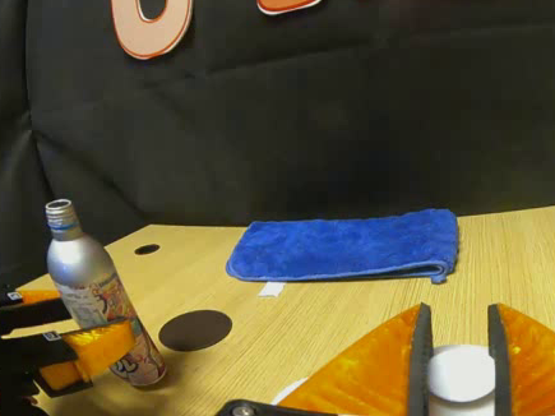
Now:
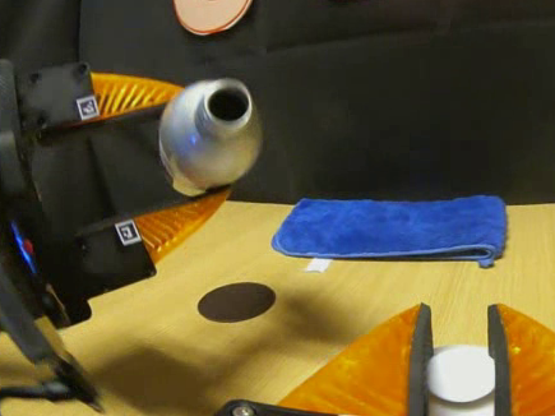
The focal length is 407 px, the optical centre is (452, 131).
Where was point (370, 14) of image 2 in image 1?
[307, 31]
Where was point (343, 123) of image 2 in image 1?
[287, 142]
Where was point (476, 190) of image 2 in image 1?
[425, 205]
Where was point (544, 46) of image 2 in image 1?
[482, 55]
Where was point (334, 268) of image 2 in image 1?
[288, 292]
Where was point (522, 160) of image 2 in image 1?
[468, 171]
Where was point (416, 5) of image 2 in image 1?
[353, 19]
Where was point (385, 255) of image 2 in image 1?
[337, 276]
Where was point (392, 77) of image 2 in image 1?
[331, 93]
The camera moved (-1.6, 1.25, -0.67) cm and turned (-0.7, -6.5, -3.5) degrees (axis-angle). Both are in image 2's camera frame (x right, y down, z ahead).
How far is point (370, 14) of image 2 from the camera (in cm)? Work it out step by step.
In image 1: (307, 31)
Lens distortion: too large to triangulate
Estimated depth ≈ 52.9 cm
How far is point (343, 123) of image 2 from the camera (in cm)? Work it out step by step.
In image 1: (287, 142)
Lens distortion: too large to triangulate
Estimated depth ≈ 59.2 cm
